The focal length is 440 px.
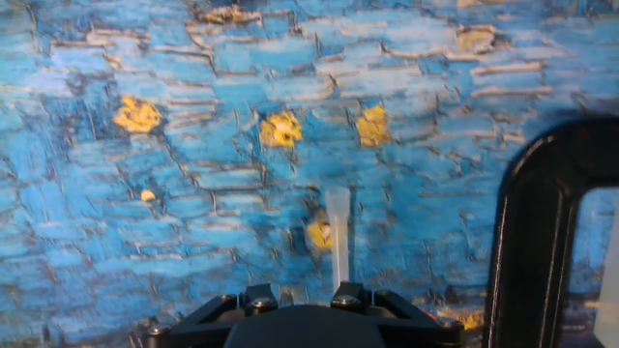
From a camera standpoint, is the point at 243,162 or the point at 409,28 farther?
the point at 243,162

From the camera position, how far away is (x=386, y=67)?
0.248 metres

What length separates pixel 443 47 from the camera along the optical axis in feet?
0.808

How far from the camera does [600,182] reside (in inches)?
10.34

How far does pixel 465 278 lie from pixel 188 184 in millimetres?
192

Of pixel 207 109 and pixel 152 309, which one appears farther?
pixel 152 309

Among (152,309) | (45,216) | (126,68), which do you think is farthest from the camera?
(152,309)

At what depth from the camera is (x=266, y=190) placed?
0.269 meters

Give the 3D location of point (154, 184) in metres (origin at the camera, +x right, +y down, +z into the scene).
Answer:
(-0.095, 0.009, 0.264)

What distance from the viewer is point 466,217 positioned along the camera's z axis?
281mm

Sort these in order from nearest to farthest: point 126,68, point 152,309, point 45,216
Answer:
1. point 126,68
2. point 45,216
3. point 152,309

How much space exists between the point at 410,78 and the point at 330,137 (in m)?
0.057

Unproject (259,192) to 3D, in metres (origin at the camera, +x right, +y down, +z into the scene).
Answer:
(-0.033, 0.014, 0.269)

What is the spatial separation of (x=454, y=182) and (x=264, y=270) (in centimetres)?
13.4

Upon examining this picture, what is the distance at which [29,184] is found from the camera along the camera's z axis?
260mm

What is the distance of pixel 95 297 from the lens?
0.287 m

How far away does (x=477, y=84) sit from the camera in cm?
25.2

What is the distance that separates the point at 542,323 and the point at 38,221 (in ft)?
1.086

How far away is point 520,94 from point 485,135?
0.100 ft

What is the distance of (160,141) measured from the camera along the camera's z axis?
0.256 metres

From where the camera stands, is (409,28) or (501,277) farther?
(501,277)

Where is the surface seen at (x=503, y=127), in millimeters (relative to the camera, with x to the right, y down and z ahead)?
(114, -25, 262)

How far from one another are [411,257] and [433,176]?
5.8 cm
